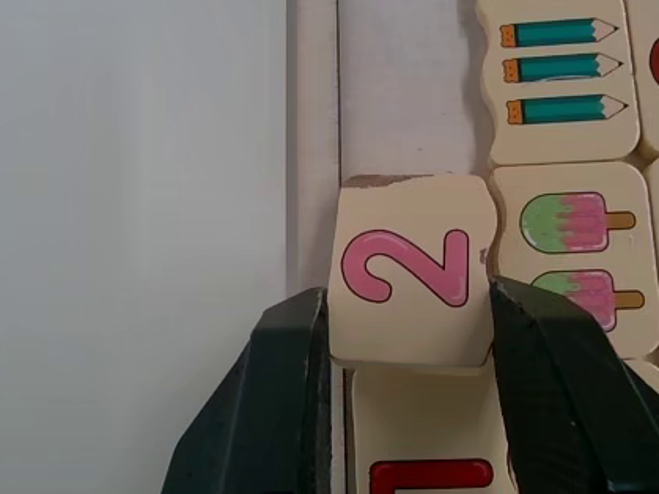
Kindly provide the distance between the ice-lolly tile at (574, 249) and the spot at (313, 98). Measure in cm. Just the number. -> 5.9
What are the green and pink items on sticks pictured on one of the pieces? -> They are ice lollies.
Find the distance between the point at (458, 357) and the camera. Measure in cm. Just the number. -> 9.5
Roughly how far is the point at (249, 170) from the point at (441, 74) in the actual scene, in cm? Just the number. -> 4.3
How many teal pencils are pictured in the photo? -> Three pencils
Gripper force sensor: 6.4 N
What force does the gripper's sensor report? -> The gripper's sensor reports a force of 6.4 N.
Give me the depth of the ice-lolly tile at (574, 249). Measure in cm. Just the number. -> 11.2
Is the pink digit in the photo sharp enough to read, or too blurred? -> It is sharp enough to read.
